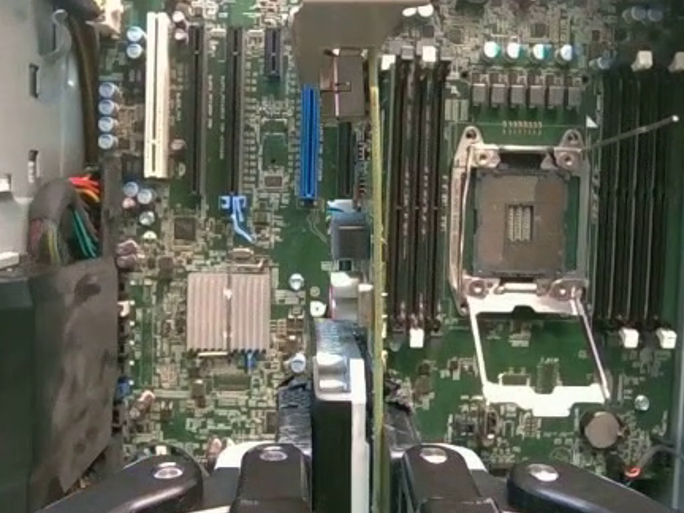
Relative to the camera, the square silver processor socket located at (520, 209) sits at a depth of thirty-four centimetres.
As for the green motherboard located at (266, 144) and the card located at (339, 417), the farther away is the green motherboard.
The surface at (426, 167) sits thirty-four centimetres from the camera.
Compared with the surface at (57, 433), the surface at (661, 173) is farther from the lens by nine centimetres.
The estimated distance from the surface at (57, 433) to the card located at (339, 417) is eighteen centimetres.
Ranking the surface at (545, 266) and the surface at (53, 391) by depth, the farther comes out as the surface at (545, 266).
